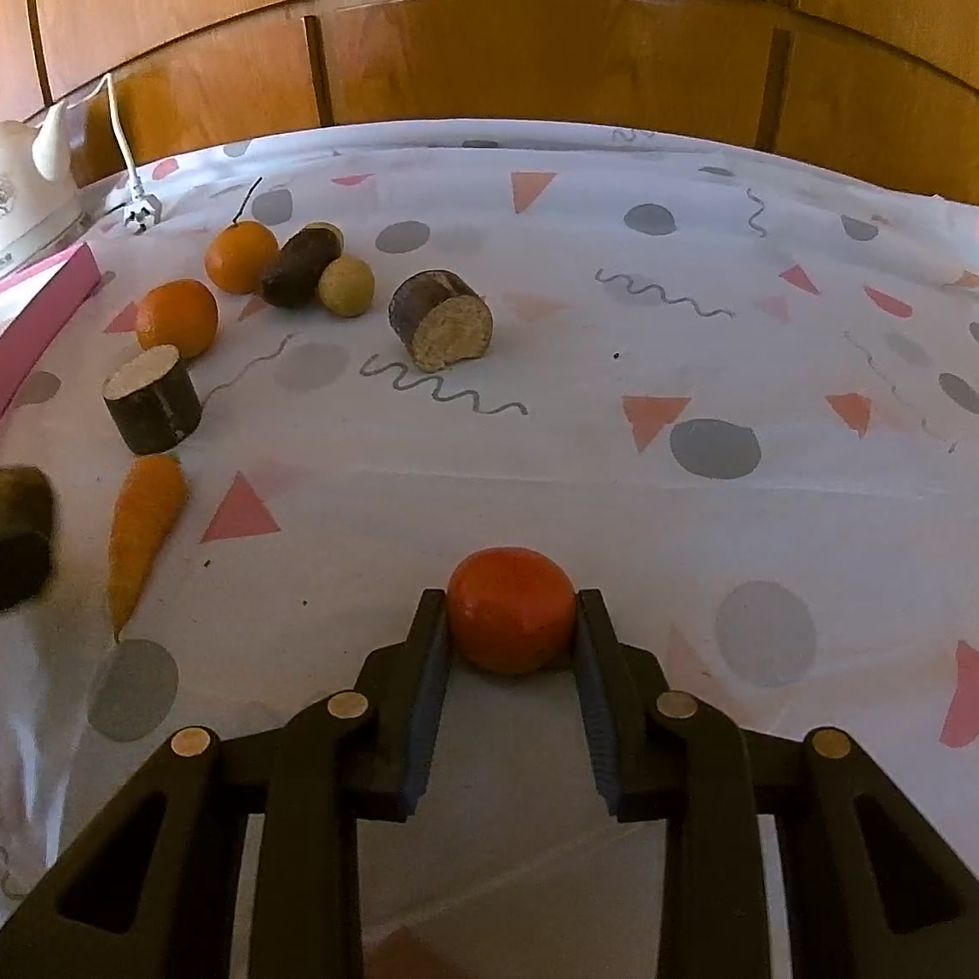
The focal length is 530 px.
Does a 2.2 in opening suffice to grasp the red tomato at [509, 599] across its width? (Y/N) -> Y
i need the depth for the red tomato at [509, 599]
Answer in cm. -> about 10.8 cm
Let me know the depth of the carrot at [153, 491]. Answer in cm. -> about 13.1 cm
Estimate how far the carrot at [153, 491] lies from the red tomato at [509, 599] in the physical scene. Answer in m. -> about 0.111 m
